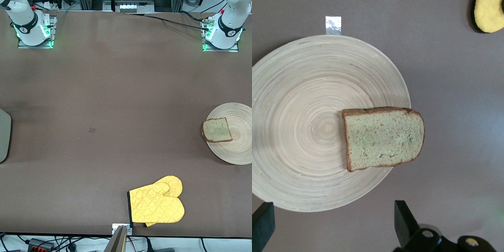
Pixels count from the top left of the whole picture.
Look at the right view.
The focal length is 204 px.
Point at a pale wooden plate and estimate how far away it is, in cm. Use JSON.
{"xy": [283, 132], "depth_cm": 32.5}
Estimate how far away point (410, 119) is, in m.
0.349
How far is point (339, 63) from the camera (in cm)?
30.4
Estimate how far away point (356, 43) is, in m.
0.286
